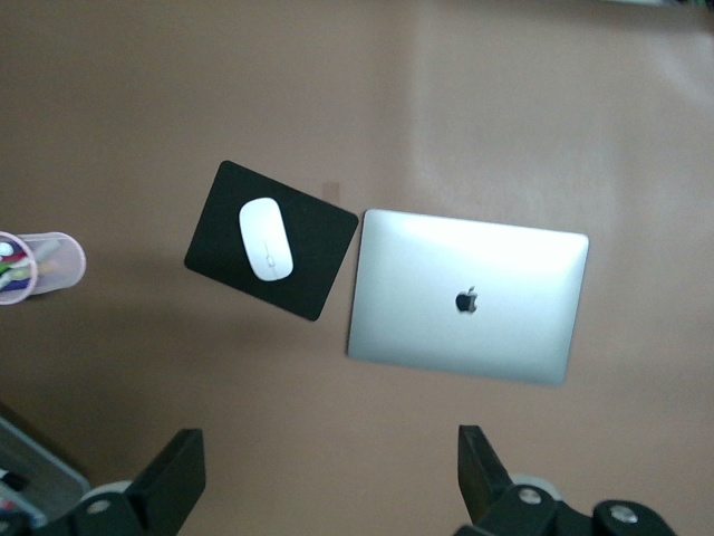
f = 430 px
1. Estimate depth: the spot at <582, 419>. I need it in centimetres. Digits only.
60.3
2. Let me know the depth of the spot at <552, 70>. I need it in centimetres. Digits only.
55.8
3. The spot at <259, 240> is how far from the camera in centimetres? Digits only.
57.6
